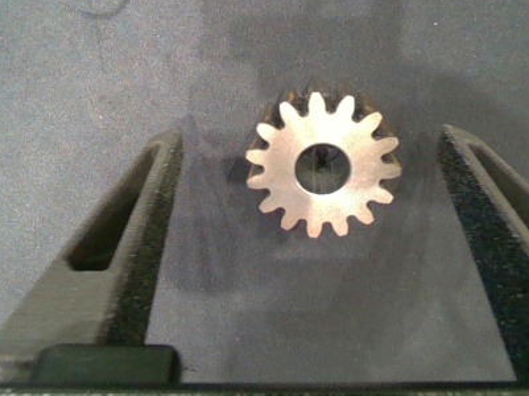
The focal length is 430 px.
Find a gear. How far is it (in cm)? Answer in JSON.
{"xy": [322, 137], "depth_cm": 11.3}
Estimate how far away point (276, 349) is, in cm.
17.2
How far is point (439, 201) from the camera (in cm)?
14.3
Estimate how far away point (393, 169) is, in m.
0.114
